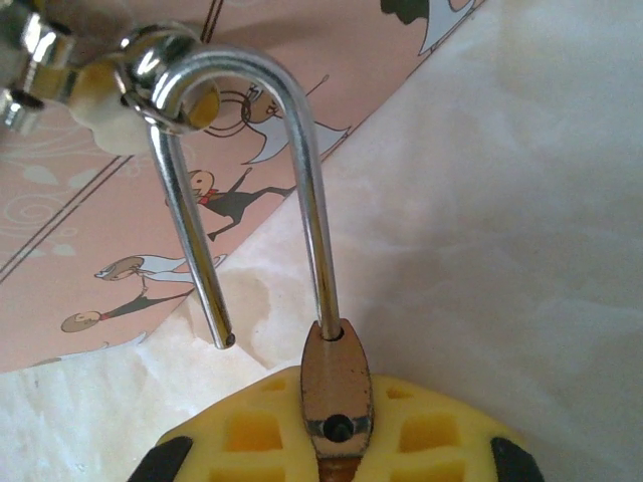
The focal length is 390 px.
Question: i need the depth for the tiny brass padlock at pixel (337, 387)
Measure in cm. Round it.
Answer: Somewhere near 7 cm.

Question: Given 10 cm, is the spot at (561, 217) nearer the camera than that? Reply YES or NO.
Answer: YES.

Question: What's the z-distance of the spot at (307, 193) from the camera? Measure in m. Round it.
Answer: It's 0.07 m away.

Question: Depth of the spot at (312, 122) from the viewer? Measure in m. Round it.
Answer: Depth: 0.06 m.

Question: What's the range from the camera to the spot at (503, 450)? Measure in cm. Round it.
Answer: That's 6 cm.

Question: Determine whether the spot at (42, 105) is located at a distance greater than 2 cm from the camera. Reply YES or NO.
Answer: YES.

